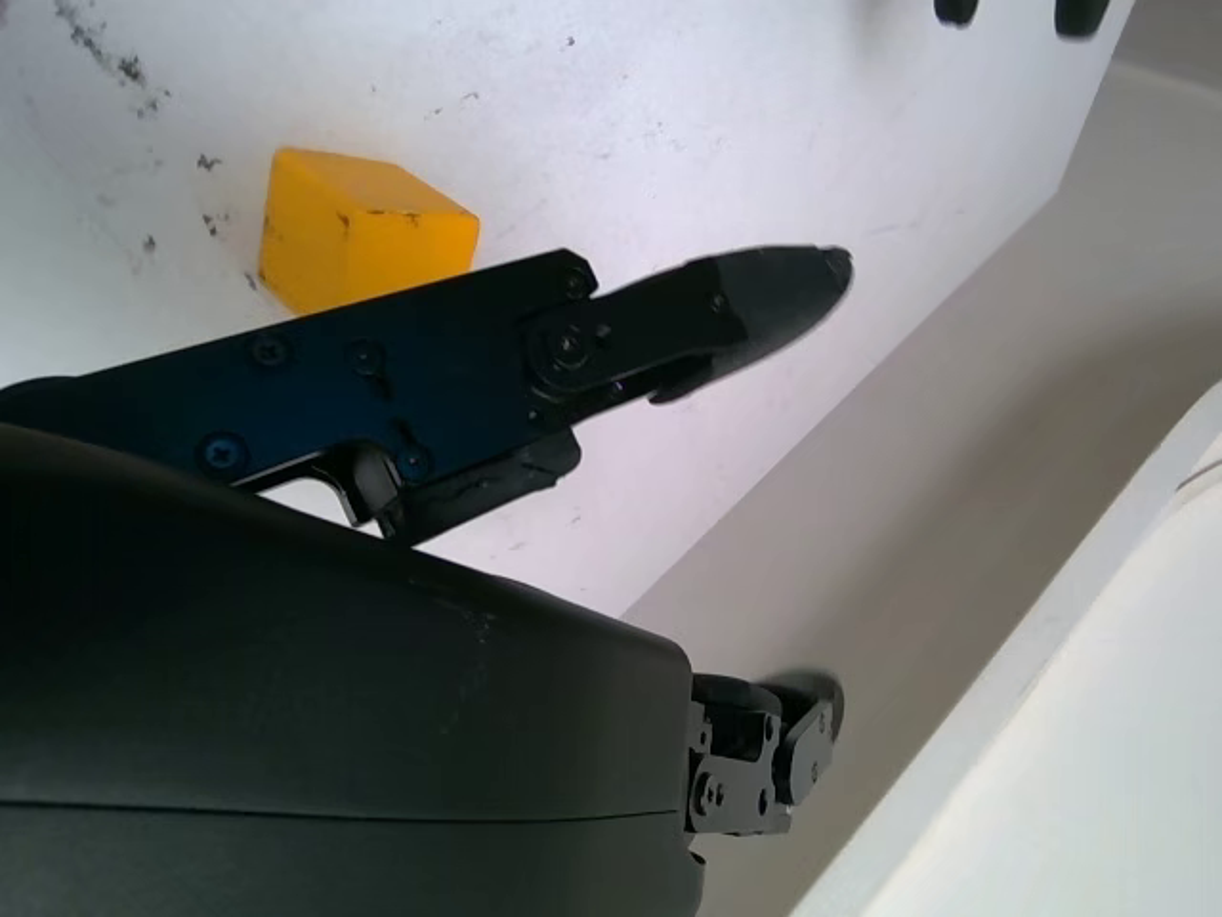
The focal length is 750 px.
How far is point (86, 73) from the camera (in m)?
0.192
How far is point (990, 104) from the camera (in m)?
0.608
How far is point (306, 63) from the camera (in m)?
0.228
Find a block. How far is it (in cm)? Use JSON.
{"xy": [361, 228], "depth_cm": 21.9}
